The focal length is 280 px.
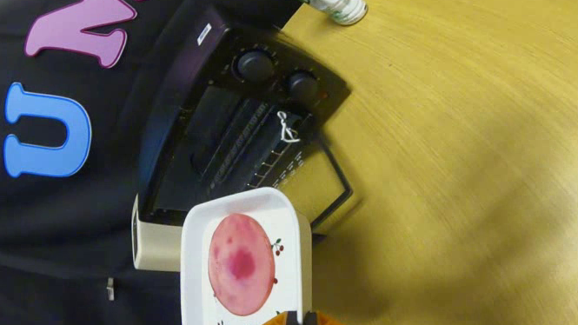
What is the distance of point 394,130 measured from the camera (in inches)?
12.08

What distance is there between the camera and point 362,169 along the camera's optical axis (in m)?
0.329

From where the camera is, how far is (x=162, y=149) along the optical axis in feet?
1.052

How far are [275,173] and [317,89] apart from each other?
0.144m

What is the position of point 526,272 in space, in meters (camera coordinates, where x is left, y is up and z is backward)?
(-0.197, -0.096, -0.156)

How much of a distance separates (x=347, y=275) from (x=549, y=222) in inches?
9.22

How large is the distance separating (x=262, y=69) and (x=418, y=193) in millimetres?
214

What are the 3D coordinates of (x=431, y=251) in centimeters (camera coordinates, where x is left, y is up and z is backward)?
(-13.7, -9.5, -23.6)

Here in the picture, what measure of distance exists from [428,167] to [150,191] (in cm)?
34.7

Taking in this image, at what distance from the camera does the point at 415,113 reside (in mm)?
288

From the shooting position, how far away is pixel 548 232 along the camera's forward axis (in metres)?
0.152

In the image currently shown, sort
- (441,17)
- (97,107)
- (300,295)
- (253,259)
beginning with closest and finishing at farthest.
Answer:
(300,295) < (253,259) < (441,17) < (97,107)

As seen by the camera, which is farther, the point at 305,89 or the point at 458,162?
the point at 305,89

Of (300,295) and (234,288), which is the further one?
(234,288)

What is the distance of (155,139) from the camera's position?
0.360 m

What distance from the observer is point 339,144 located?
37.0 centimetres

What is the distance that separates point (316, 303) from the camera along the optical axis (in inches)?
12.98

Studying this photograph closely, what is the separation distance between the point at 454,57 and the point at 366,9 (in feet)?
0.651

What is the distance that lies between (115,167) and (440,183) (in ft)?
2.779

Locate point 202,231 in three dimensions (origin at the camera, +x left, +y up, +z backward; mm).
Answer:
(73, -64, -224)

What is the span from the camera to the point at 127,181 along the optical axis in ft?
2.639

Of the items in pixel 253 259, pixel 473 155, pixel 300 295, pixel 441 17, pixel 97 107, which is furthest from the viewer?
pixel 97 107

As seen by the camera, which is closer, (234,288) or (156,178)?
(234,288)
